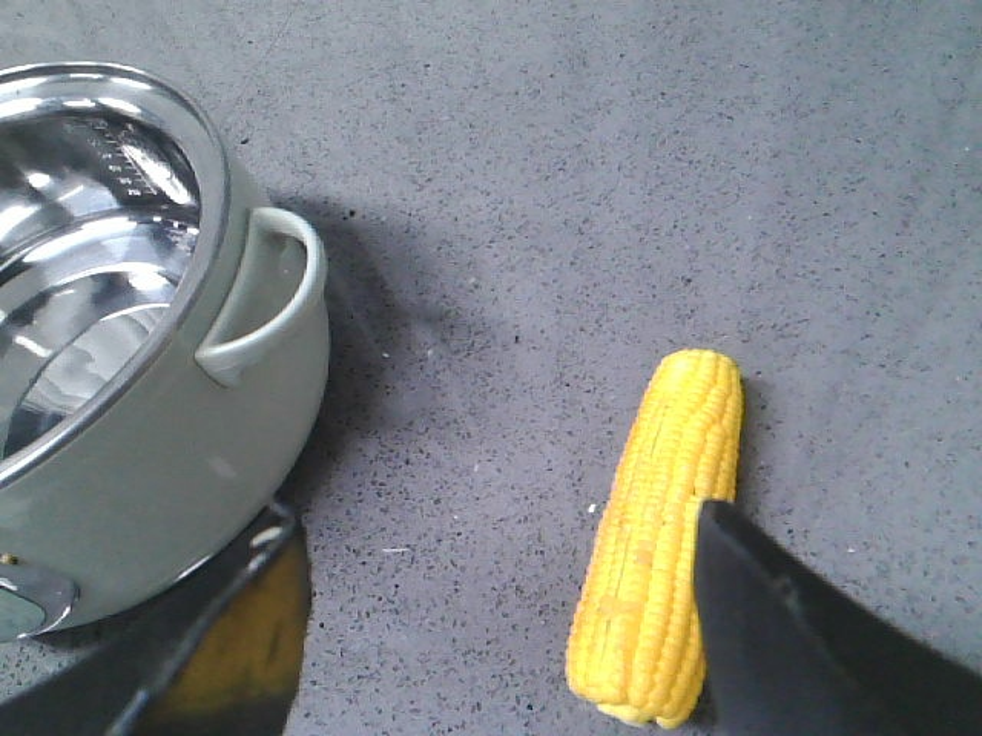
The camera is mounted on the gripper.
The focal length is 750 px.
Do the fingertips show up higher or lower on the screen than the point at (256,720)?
Higher

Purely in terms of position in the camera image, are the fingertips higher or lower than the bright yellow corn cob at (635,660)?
Higher

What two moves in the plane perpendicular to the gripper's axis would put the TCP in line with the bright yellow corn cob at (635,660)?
5.1 centimetres right, 12.7 centimetres down

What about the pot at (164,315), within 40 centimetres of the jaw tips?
Yes

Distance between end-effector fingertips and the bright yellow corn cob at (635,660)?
17.8 centimetres

